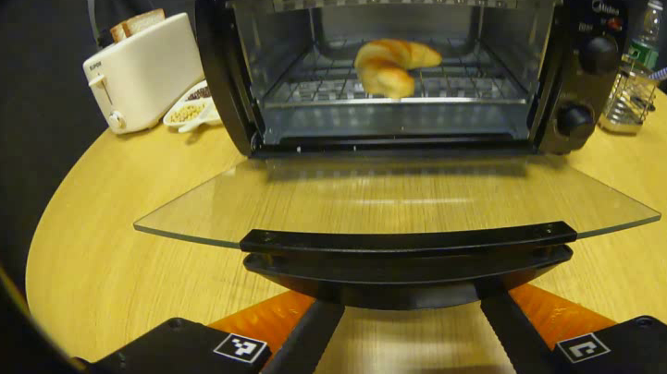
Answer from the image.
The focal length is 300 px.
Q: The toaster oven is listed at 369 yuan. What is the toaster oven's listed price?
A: It is listed at 369 yuan.
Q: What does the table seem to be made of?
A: Light-coloured wood
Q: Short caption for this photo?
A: Gripper at an open countertop appliance
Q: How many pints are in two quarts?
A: There are four pints in two quarts.
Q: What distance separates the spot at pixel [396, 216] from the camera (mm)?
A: 224 mm
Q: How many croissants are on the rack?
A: There is one croissant on the rack.
